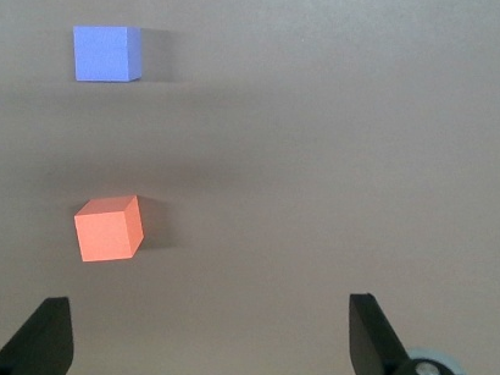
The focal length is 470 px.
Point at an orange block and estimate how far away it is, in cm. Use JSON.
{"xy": [110, 233], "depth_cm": 56.5}
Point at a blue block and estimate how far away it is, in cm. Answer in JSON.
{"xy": [107, 50], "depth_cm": 51.6}
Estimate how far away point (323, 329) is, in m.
0.650
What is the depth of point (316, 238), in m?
0.621
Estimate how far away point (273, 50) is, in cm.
57.2
